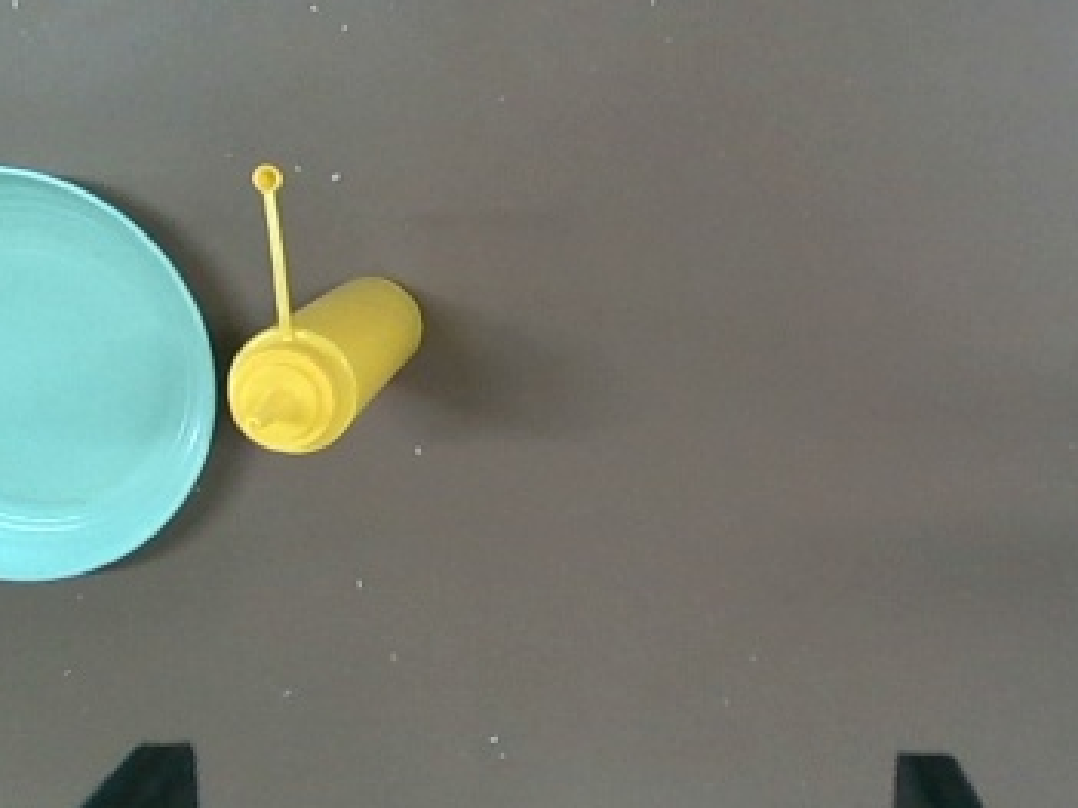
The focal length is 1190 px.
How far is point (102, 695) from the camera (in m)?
0.61
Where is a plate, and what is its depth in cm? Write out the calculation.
Location: (1, 342)
Edges: (3, 167), (3, 579)
Size in pixels = 579 − 167 = 412 px
Real size ≈ 19.8 cm
Distance from the camera = focal length × real size / size in pixels = 1190 × 19.8 / 412 = 57.2 cm
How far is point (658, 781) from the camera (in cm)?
61.6
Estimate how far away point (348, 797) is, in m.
0.62
